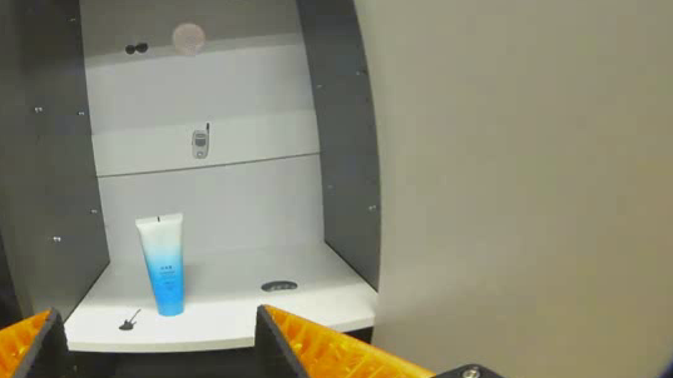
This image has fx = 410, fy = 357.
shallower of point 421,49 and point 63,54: point 421,49
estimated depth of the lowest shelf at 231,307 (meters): 0.431
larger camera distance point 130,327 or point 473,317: point 130,327
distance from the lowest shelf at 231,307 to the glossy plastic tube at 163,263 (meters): 0.098
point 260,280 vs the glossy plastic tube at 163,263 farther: point 260,280
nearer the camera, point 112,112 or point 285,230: point 112,112
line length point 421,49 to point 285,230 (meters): 0.434
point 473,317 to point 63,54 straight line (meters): 0.553
